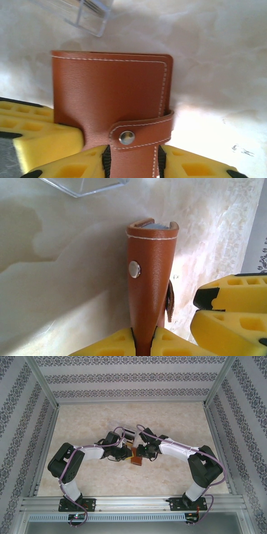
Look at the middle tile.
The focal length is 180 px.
Tell me the sideways distance I'd have to cover to line up with the brown card holder seen at (151,267). -> Right by 0.3 centimeters
To aim straight at the brown card holder seen at (151,267), how far up or down in the gripper frame should the gripper travel? -> Up by 4.5 centimeters
how far away is the brown card holder seen at (151,267) from the camera in this shot -> 6.6 centimeters
